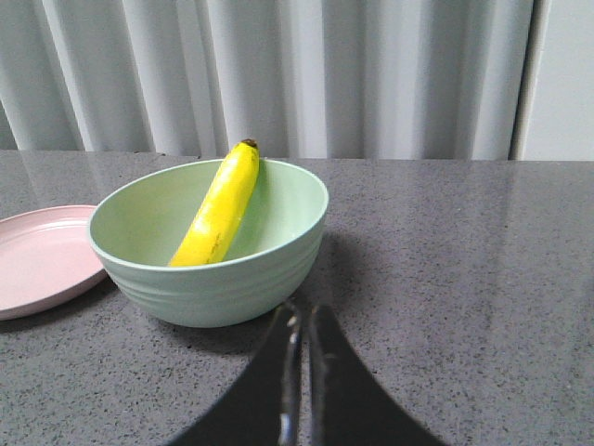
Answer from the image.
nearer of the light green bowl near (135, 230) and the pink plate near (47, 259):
the light green bowl
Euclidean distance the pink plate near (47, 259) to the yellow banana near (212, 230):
208 millimeters
